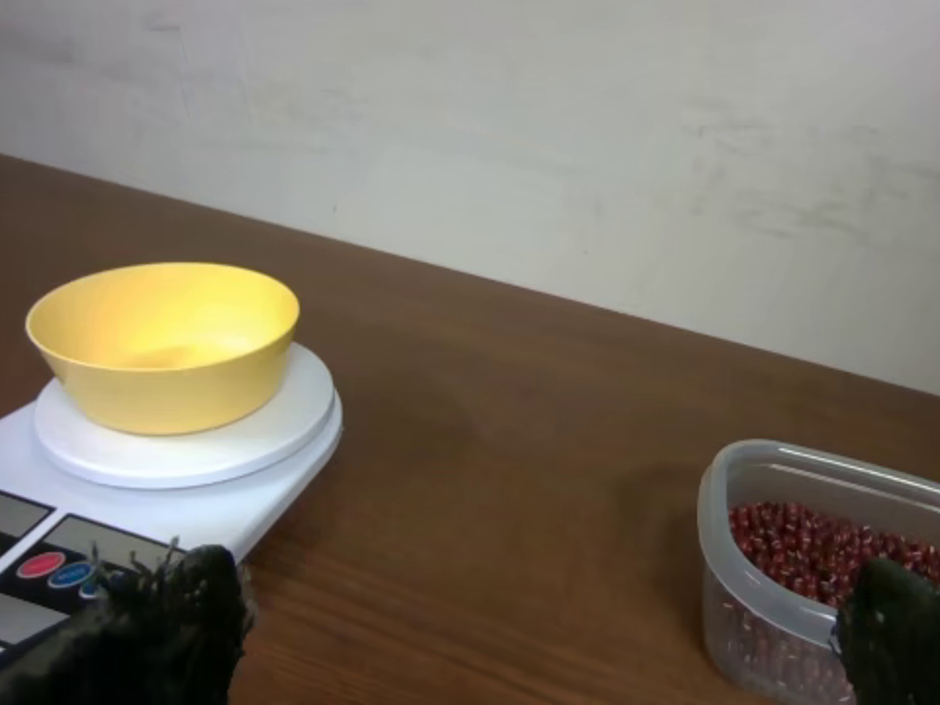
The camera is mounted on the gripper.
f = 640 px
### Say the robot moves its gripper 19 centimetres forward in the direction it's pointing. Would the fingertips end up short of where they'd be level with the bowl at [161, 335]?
yes

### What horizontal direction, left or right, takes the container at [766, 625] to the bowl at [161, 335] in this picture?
left

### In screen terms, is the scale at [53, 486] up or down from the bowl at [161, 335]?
down

